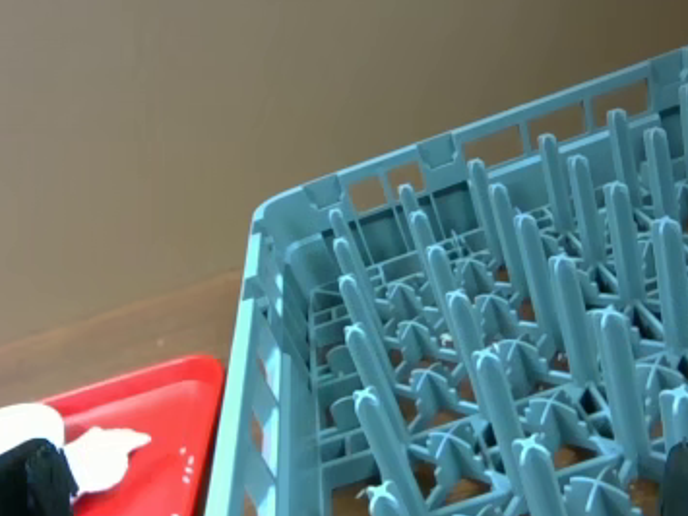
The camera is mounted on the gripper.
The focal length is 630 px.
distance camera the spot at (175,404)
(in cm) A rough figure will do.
Estimated at 47 cm.

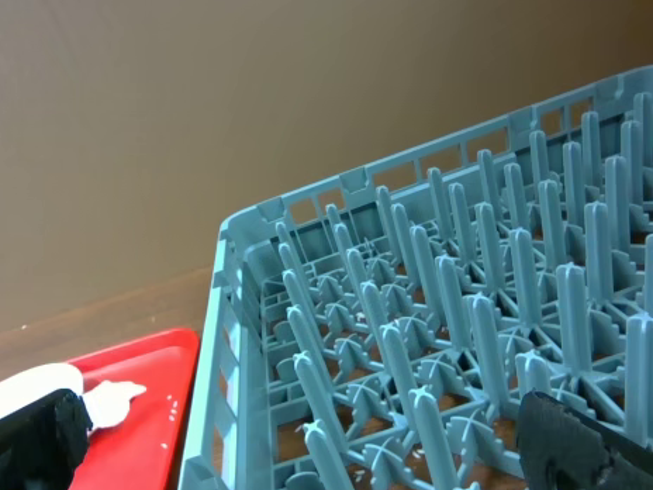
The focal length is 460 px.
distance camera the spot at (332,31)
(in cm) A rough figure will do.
Estimated at 53 cm.

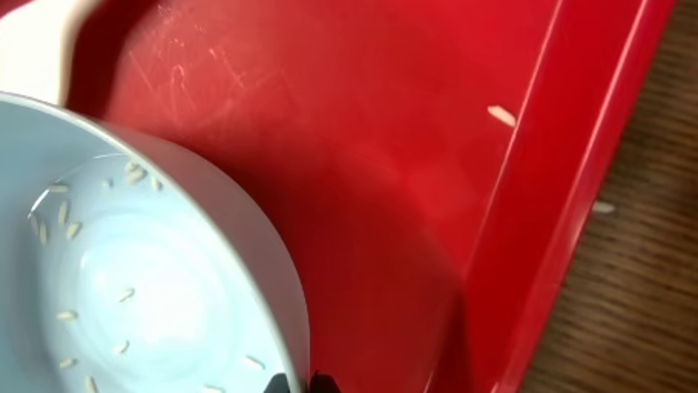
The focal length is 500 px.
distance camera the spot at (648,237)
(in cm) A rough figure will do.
Estimated at 11 cm.

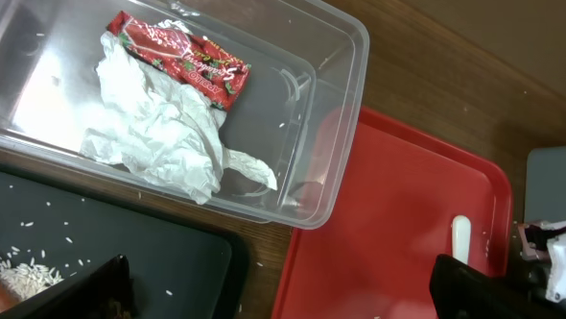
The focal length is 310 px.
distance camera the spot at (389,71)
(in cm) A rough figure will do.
Estimated at 40 cm.

